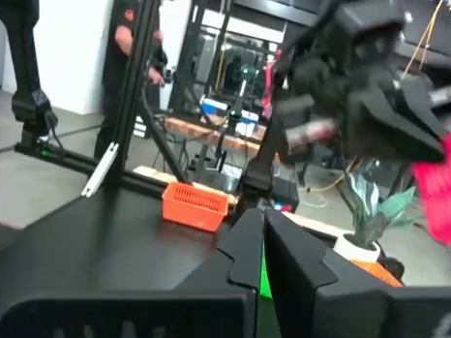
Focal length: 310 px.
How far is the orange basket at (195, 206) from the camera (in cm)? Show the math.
Physical size ≈ 14.8 cm
Edge pixels: (161, 197), (224, 215)
Size in the image = sqrt((224 - 161)^2 + (215 - 197)^2) = 66 px
Distance from the camera = focal length * physical size / size in the image = 310 * 14.8 / 66 = 69.5 cm
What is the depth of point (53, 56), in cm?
359.2
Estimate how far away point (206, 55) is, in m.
3.603
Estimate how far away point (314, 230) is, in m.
0.857
